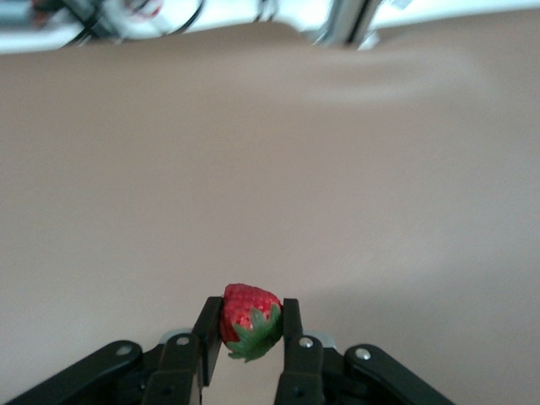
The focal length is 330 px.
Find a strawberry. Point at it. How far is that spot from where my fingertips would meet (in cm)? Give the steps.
Where the fingertips would meet: at (252, 329), depth ≈ 16.4 cm
Strawberry: at (250, 322), depth ≈ 14.3 cm
Ahead = object depth − fingertip depth = 14.3 − 16.4 = -2.1 cm
Right of the fingertips ≈ 0.0 cm
Down from the fingertips ≈ -1.1 cm
Straight-line distance = √(ahead² + right² + down²) = √((-2.1)² + 0.0² + (-1.1)²) = 2.4 cm
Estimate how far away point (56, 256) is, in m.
0.279
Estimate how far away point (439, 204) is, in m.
0.336
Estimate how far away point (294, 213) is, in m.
0.315
